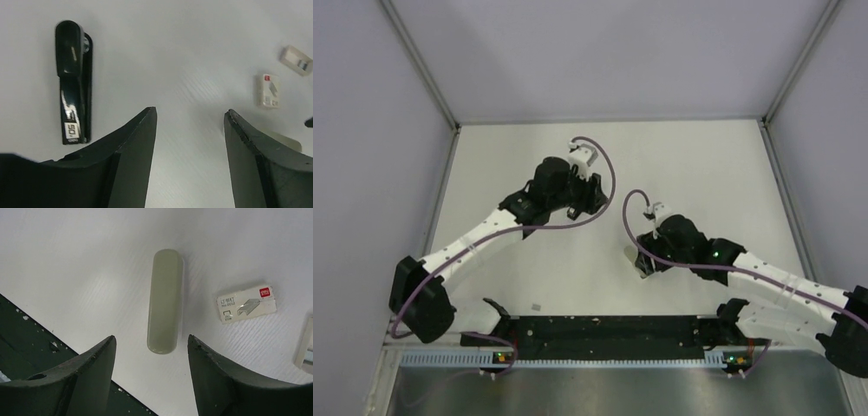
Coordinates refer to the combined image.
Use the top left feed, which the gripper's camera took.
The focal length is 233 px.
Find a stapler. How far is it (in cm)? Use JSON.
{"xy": [72, 85], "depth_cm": 26.3}
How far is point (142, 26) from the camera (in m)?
0.35
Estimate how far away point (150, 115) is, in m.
0.13
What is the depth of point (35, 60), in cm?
30.7
